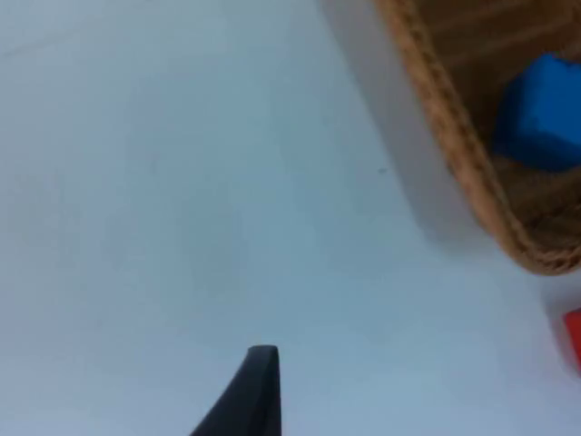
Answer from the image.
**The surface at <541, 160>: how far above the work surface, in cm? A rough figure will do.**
roughly 3 cm

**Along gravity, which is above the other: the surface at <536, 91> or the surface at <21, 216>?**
the surface at <536, 91>

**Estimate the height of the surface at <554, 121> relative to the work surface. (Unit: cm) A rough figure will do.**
roughly 7 cm

